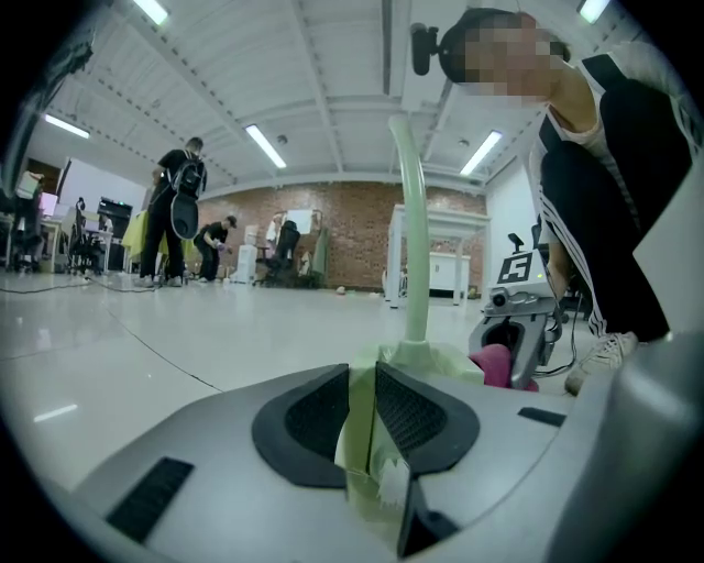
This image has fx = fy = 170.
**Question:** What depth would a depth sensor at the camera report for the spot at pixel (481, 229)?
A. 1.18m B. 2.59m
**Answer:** A. 1.18m

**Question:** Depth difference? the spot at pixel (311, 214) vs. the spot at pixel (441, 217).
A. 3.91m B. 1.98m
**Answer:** B. 1.98m

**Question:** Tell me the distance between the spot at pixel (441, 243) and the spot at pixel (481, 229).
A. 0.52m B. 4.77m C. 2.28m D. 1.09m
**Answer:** C. 2.28m

